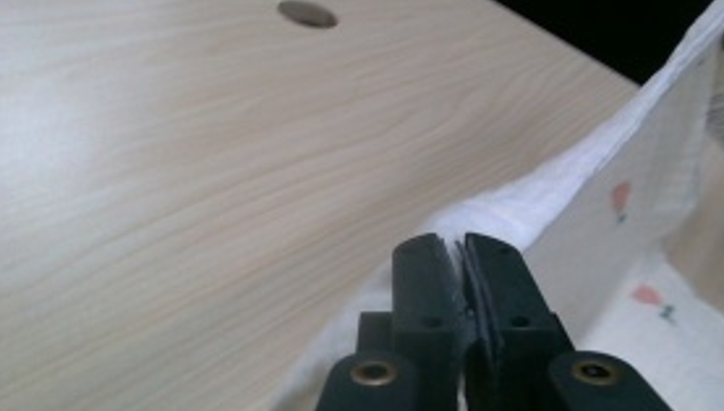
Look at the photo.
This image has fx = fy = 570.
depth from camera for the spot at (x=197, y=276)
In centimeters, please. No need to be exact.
about 25cm
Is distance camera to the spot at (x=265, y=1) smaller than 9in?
nope
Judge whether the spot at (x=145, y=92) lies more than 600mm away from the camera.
nope
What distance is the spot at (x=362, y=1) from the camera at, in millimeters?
about 528mm
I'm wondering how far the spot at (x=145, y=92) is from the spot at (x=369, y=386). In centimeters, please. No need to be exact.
about 31cm
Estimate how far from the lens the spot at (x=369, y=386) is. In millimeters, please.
about 66mm
